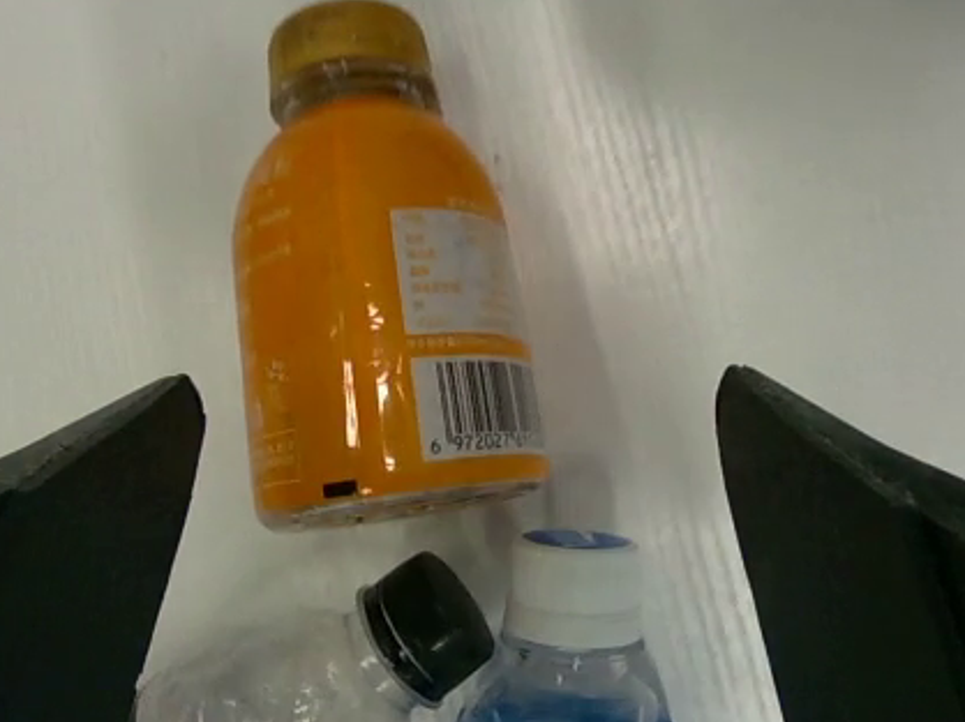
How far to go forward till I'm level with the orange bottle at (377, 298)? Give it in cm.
2.9
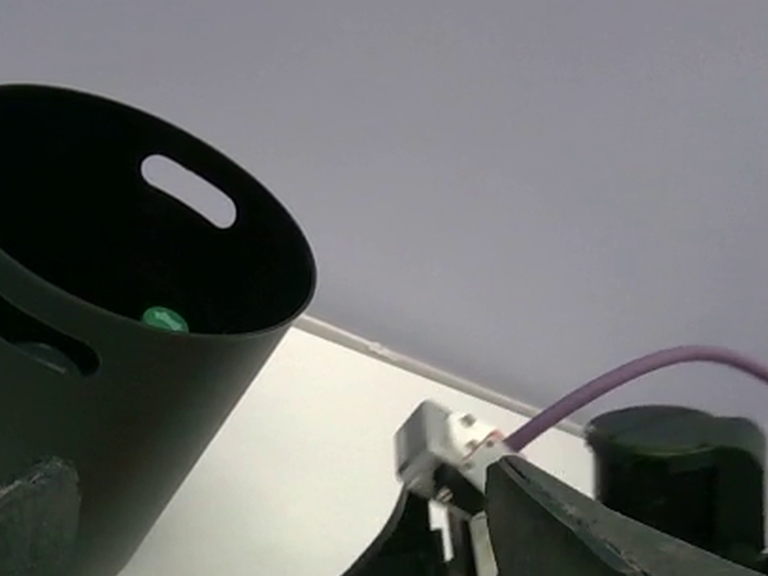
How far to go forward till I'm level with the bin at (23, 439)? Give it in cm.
11.6
